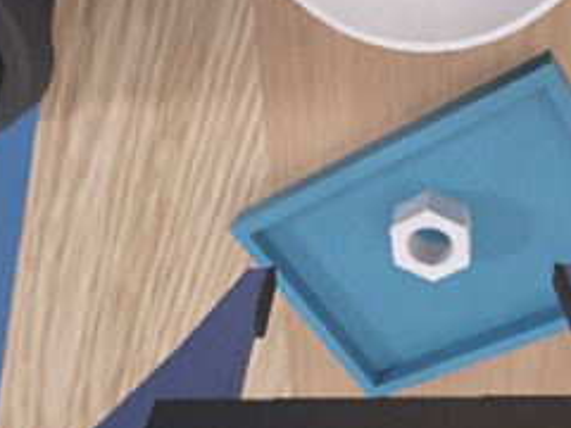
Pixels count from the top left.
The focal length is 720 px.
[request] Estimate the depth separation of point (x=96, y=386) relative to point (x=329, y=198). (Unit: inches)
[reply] 4.8
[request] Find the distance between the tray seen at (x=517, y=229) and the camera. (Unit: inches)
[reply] 12.3
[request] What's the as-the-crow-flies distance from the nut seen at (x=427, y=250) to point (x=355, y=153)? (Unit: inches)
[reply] 2.2
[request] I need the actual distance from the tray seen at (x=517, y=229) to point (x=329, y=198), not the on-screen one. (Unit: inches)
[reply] 3.3
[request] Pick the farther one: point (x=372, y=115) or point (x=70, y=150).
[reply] point (x=70, y=150)
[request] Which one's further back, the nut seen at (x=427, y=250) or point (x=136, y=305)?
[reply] point (x=136, y=305)
